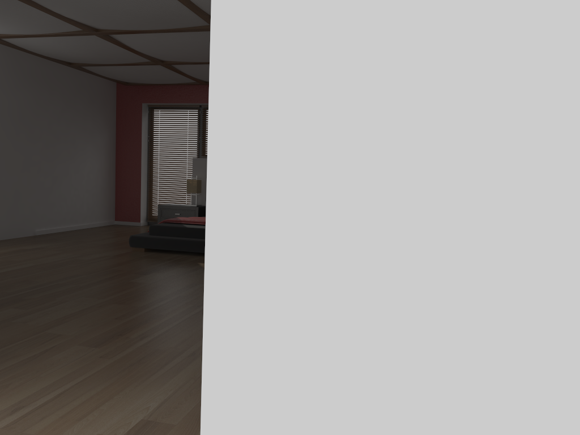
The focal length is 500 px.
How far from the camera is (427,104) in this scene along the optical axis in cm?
132

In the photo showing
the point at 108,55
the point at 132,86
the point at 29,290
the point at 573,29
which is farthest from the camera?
the point at 132,86

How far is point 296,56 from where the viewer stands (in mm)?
1394

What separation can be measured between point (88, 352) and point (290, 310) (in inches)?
63.1

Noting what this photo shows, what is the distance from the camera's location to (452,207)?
1.32 m

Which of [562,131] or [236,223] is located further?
[236,223]

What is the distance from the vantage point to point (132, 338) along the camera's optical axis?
2.83m

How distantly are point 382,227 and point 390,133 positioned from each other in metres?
0.25

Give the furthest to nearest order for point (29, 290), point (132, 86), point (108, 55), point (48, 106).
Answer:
point (132, 86), point (48, 106), point (108, 55), point (29, 290)

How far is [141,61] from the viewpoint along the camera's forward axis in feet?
21.6

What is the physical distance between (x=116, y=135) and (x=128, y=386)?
7.24 meters

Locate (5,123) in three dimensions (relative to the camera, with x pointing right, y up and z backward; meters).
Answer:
(-3.61, 1.20, -6.38)

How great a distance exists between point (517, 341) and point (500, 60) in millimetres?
721

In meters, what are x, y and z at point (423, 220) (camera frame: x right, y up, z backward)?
(0.36, -0.01, -1.34)

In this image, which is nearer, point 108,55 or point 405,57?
point 405,57

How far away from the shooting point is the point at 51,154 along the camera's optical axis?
7.20m

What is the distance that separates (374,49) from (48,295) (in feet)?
10.7

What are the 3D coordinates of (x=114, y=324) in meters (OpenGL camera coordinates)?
(-1.08, -0.65, -3.07)

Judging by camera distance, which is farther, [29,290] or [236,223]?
[29,290]

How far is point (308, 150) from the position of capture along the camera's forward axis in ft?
4.61

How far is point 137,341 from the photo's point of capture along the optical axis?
2783mm

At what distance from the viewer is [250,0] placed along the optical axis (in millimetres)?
1416

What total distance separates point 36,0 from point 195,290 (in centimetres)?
284
